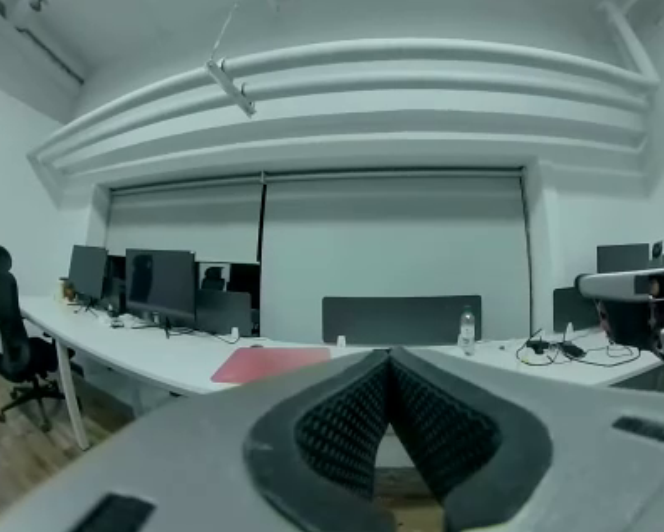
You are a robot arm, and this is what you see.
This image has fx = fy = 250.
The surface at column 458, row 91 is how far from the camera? 112.2cm
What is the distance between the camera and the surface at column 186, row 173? 176.7cm
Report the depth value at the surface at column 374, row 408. 10.1cm
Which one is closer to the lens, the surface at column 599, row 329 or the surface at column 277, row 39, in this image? the surface at column 599, row 329
